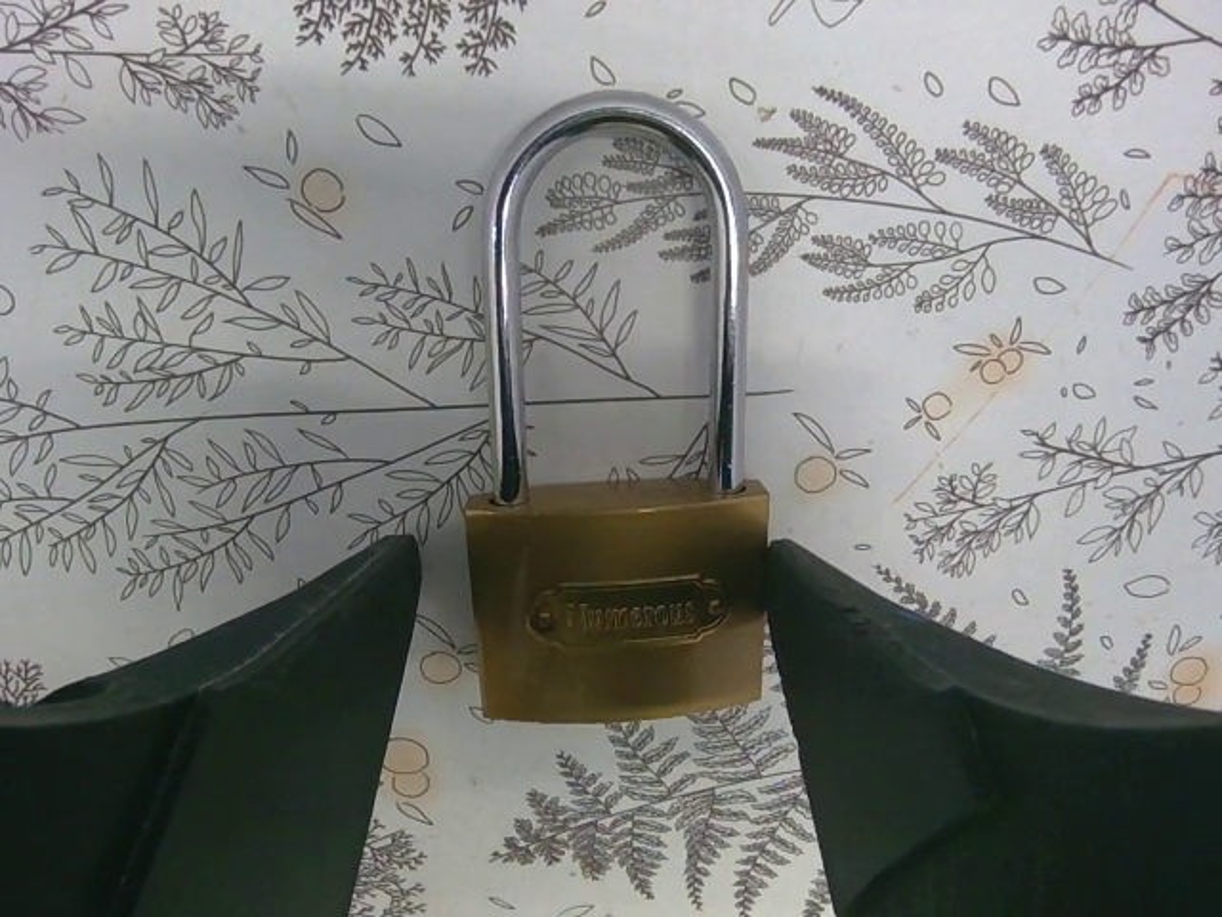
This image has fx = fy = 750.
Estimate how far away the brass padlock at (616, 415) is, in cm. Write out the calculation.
Physical size ~ 11.5 cm
Edges: (616, 92), (616, 721)
Size in the image = 721 - 92 = 629 px
Distance = focal length * physical size / size in the image = 750 * 11.5 / 629 = 13.7 cm
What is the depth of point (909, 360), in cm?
14.6
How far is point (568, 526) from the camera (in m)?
0.135
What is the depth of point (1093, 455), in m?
0.155
